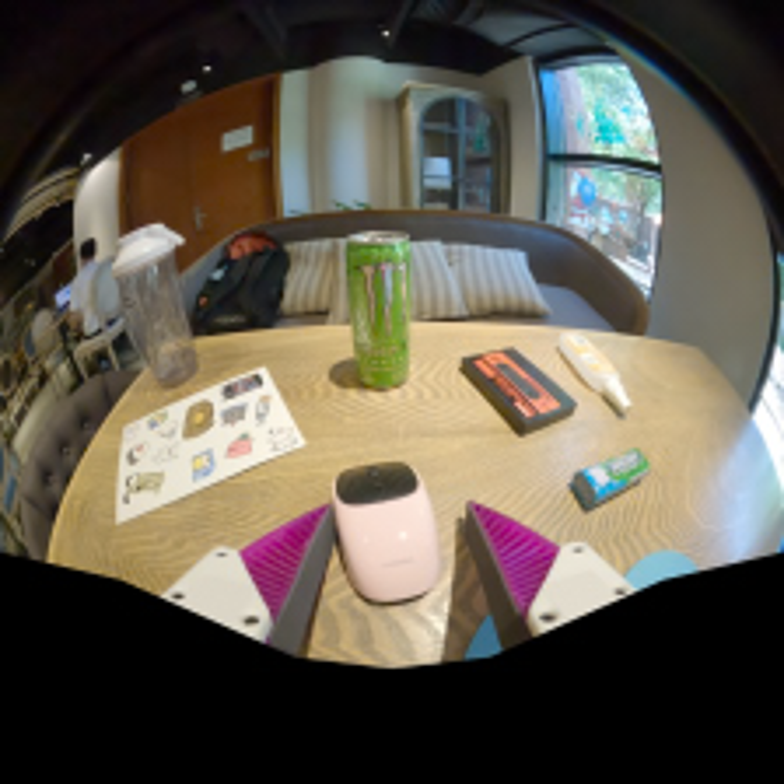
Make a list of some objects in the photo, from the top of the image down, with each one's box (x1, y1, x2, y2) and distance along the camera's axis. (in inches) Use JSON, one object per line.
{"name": "gray sofa", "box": [182, 210, 648, 336], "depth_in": 43.6}
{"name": "clear plastic bottle", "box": [112, 224, 196, 388], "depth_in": 9.4}
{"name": "green drink can", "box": [346, 231, 410, 388], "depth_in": 9.5}
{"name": "striped pillow", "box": [280, 238, 336, 315], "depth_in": 41.9}
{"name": "striped pillow", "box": [326, 238, 469, 326], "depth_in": 38.9}
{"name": "striped pillow", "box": [444, 245, 550, 315], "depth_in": 39.6}
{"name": "black backpack", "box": [192, 245, 290, 336], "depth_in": 38.0}
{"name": "white glue bottle", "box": [560, 332, 630, 416], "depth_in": 13.8}
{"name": "white sticker sheet", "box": [116, 368, 304, 525], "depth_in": 11.0}
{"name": "pink electronic device", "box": [332, 462, 441, 602], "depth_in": 5.9}

